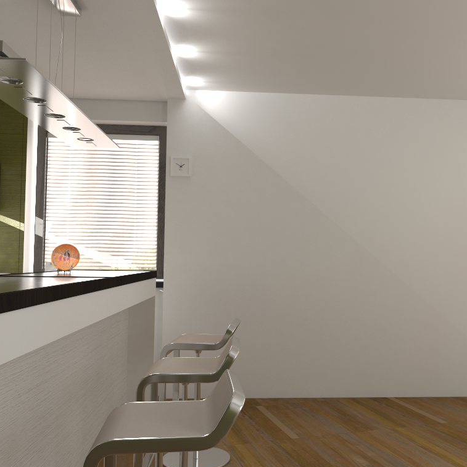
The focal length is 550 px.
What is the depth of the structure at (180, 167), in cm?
488.4
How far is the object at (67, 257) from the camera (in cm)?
363.1
